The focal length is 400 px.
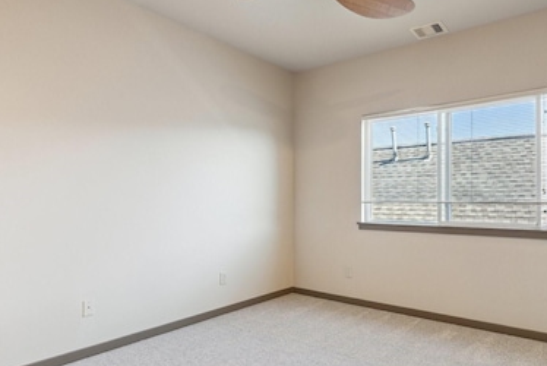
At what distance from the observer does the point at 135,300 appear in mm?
3338

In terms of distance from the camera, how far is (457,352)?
272cm

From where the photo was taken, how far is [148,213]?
3.44 metres

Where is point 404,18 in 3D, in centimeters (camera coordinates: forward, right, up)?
(318, 109, 135)

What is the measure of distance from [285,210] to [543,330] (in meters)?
2.78

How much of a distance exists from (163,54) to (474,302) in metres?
3.38

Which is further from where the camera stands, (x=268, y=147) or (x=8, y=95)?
(x=268, y=147)

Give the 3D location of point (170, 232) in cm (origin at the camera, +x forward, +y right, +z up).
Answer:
(359, -85, -42)

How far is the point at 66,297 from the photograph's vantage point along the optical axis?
9.77 ft

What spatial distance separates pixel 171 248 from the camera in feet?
11.8

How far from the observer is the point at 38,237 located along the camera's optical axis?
286cm

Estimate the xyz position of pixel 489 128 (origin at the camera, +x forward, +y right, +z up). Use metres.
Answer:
(3.23, 1.87, 0.47)

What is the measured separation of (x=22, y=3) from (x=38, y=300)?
1.90m

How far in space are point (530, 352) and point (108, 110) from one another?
11.8ft

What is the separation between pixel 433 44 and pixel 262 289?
300 cm

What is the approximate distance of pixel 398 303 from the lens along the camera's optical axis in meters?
3.75

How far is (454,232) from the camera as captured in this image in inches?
132

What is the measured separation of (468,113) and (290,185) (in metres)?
2.13

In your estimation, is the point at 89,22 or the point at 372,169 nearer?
the point at 89,22

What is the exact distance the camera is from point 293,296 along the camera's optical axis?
454 cm

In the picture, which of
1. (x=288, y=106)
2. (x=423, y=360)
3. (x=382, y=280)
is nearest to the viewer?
(x=423, y=360)

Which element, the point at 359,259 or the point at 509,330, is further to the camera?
the point at 359,259

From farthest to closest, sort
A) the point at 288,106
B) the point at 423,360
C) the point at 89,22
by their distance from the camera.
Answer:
the point at 288,106, the point at 89,22, the point at 423,360
